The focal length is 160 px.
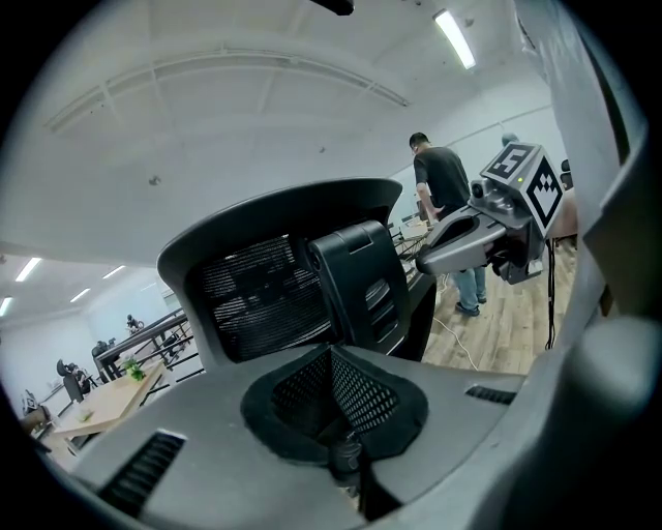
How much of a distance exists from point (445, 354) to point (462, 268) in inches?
52.52

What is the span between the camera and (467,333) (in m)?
1.033

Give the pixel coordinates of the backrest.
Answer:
(359,285)

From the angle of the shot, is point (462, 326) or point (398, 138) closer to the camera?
point (462, 326)

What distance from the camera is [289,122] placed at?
7.555ft

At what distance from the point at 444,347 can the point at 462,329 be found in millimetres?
269

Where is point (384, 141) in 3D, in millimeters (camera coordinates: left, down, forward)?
(-1283, -3015, 3098)

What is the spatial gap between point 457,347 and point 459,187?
1298mm

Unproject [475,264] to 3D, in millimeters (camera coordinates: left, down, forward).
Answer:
(-146, -1, 125)

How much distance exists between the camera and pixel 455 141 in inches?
81.18

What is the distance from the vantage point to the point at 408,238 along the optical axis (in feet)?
7.109

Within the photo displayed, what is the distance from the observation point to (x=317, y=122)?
8.330 feet

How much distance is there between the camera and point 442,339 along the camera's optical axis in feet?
3.710

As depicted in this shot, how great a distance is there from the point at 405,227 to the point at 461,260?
232.9cm

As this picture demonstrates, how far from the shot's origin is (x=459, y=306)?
132.4 centimetres

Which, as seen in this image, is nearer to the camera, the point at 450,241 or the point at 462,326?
the point at 450,241

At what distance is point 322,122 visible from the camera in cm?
258.6
